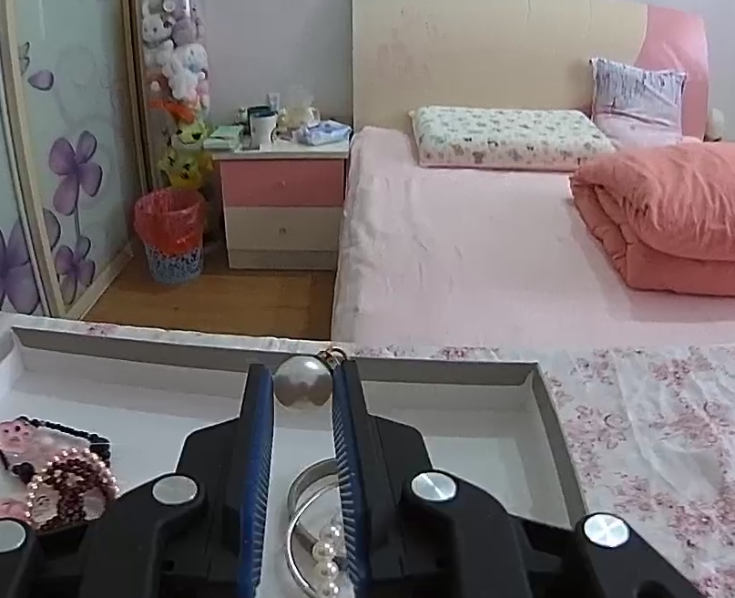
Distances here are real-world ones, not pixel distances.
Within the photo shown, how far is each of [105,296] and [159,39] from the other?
3.124 ft

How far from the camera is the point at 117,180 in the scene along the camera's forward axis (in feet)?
6.402

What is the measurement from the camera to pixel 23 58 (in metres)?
1.246

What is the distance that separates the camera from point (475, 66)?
1932mm

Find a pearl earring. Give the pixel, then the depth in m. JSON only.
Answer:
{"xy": [302, 379], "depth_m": 0.121}

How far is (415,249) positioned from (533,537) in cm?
114.2

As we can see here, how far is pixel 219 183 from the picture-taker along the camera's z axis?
197.3 centimetres

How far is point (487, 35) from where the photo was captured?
6.182 ft

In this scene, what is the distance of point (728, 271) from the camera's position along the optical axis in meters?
0.989

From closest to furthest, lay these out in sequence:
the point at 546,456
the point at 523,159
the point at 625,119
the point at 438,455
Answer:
the point at 546,456, the point at 438,455, the point at 523,159, the point at 625,119

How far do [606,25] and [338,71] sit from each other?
1.081m

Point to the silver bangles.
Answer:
(310,500)

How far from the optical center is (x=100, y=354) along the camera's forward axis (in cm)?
31.6

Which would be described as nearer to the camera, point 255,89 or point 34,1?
point 34,1

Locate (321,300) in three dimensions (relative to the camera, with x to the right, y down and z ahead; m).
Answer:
(-0.151, 0.005, 1.870)

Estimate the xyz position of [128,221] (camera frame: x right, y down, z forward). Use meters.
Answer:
(-0.941, -0.295, 2.070)

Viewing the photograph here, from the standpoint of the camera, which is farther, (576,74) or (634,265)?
(576,74)

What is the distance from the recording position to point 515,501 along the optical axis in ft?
0.847

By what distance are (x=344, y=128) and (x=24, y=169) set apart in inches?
43.79

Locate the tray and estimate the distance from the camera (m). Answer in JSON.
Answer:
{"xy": [551, 441], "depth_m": 0.264}
